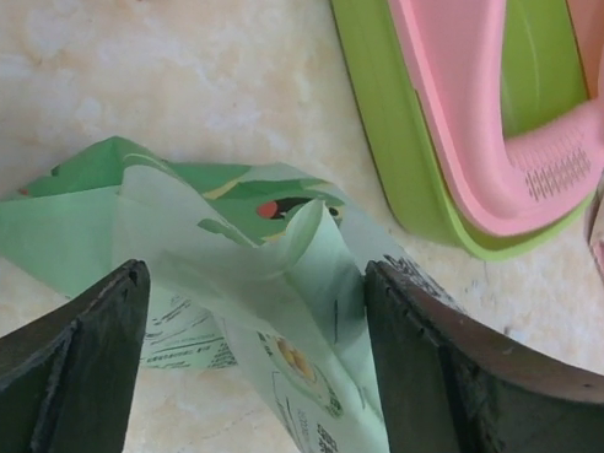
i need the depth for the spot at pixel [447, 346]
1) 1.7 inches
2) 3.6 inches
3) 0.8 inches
2) 3.6 inches
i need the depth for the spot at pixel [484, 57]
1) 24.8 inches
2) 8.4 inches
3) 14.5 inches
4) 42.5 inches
3) 14.5 inches
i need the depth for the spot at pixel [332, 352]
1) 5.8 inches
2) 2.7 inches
1) 5.8 inches
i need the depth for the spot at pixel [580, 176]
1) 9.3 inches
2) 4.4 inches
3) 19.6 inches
3) 19.6 inches
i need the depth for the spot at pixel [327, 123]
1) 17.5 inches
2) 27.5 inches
1) 17.5 inches
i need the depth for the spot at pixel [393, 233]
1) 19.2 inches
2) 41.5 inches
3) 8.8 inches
1) 19.2 inches
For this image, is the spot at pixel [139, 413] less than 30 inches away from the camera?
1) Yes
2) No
1) Yes
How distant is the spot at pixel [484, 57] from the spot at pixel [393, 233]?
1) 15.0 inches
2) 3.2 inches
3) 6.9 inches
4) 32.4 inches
3) 6.9 inches
